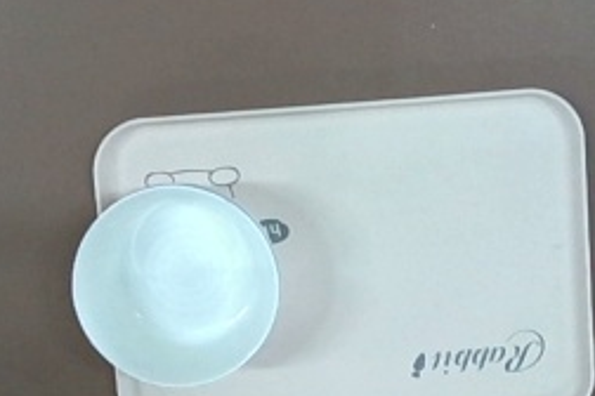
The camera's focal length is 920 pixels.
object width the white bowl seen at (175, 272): 11.8 cm.
